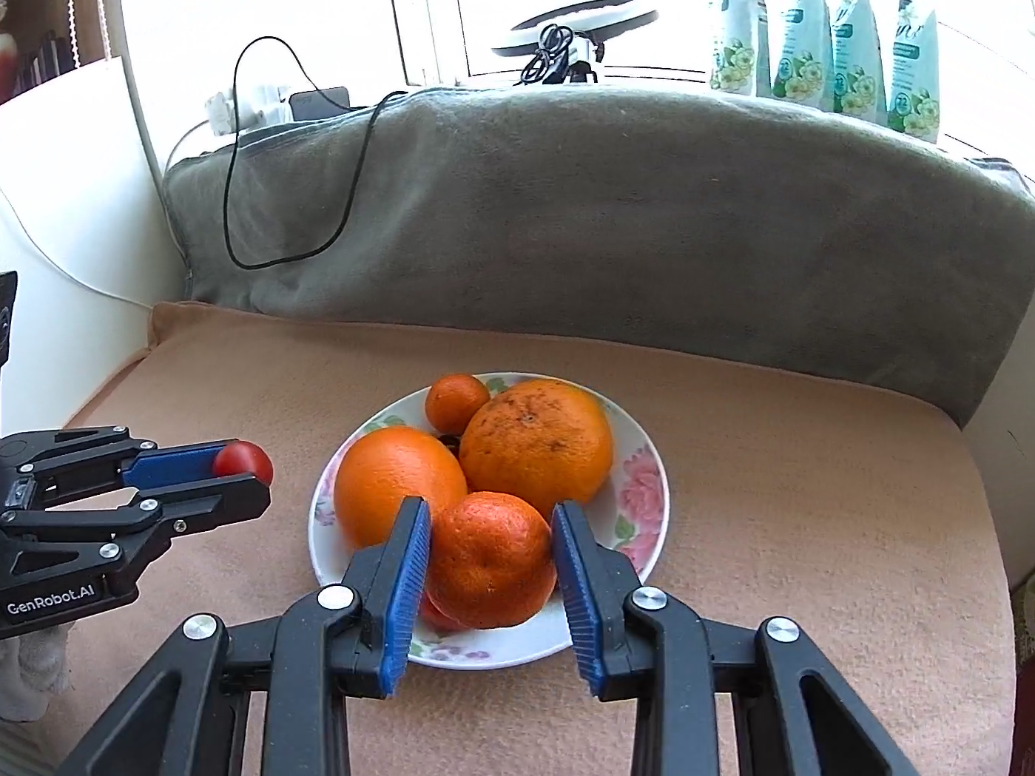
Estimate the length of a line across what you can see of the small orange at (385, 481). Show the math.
Actual size ≈ 5.9 cm
Edges: (334, 507), (449, 451)
Apparent size = √((449 - 334)² + (507 - 451)²) = 128 px
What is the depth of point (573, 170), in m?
0.238
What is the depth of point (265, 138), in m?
0.299
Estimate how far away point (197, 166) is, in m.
0.380
